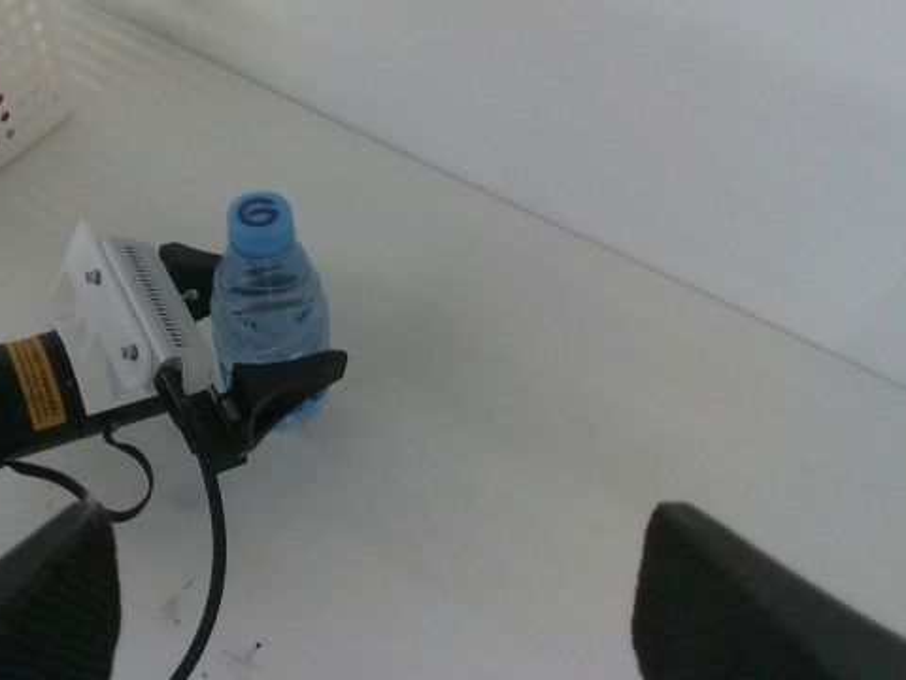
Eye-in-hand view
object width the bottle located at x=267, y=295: 55 mm
